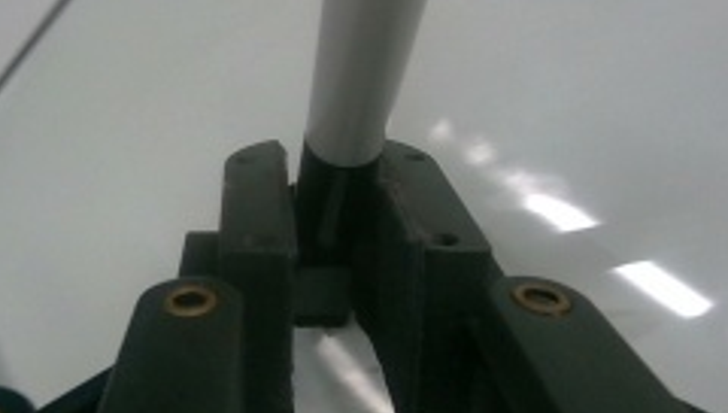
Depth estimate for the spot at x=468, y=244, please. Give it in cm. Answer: Roughly 7.8 cm.
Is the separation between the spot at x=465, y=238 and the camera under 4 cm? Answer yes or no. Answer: No
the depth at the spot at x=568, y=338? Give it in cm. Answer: 6.9 cm or so.
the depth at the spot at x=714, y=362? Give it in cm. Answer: It's 17.4 cm away.
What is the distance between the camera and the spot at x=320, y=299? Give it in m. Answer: 0.101 m or so.
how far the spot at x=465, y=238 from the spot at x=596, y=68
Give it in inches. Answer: Somewhere around 5.2 in.
